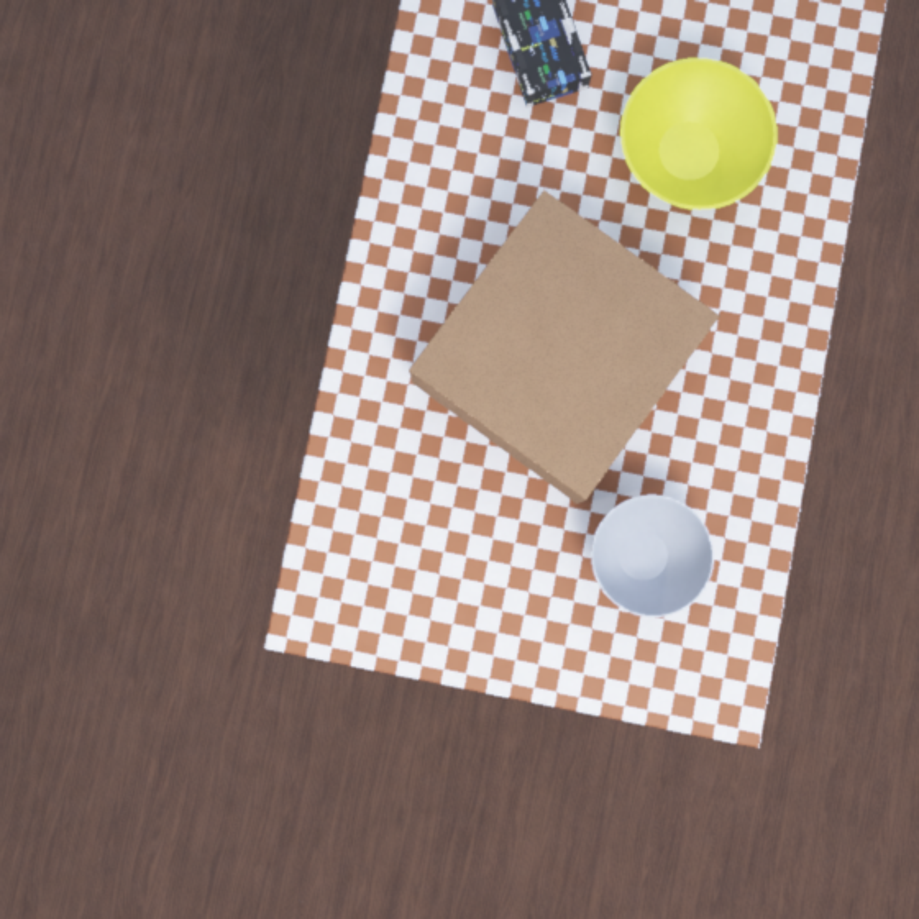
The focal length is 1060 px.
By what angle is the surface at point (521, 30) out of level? approximately 0°
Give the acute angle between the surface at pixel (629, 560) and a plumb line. approximately 89°
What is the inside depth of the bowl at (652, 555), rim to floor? approximately 6cm
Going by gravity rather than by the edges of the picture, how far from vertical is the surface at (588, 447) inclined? approximately 90°
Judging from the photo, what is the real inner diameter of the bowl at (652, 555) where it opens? approximately 12cm
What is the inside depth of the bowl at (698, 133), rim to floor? approximately 5cm
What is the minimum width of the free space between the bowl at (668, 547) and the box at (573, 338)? approximately 3cm
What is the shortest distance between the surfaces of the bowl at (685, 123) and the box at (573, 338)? approximately 8cm
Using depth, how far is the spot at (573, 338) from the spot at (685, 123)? approximately 31cm
